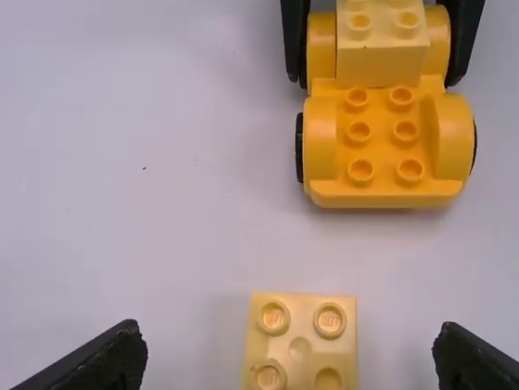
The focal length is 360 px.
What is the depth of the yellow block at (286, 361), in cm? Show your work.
Real span ~ 3.1 cm
Edges: (244, 361), (356, 361)
Span in pixels = 356 - 244 = 112 px
Distance from the camera = focal length * real span / span in pixels = 360 * 3.1 / 112 = 10.0 cm
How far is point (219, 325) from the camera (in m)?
0.126
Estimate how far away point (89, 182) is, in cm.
15.7
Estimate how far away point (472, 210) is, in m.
0.136
